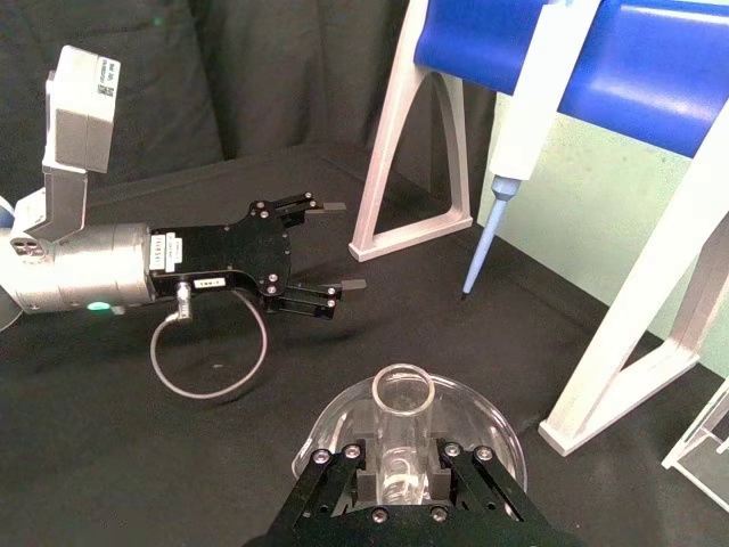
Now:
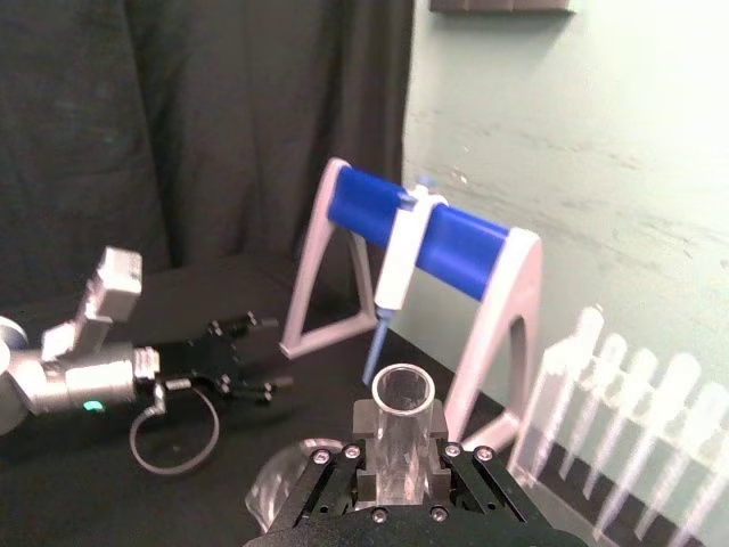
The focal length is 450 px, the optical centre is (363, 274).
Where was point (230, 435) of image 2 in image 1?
[285, 353]
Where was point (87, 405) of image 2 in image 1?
[93, 305]
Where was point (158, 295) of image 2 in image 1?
[203, 187]
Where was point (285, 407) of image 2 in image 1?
[355, 321]
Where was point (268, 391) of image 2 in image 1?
[331, 296]
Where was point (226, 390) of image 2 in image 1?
[272, 292]
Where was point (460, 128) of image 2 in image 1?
out of view
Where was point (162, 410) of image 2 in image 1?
[186, 317]
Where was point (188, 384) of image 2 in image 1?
[222, 283]
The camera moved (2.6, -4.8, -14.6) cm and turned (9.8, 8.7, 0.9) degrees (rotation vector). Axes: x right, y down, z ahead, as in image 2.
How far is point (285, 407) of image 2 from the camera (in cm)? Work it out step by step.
Same point in image 1: (355, 321)
Lens distortion: small
Without the rotation = (355, 321) rotated by (-9.8, -8.7, -0.9) degrees = (286, 403)
Parallax in y = 403 − 407 = -4 px, too small to triangulate
Depth by eye ≈ 56.1 cm
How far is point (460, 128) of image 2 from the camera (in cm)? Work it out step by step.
Same point in image 1: out of view, so can't triangulate
Depth by eye ≈ 87.8 cm
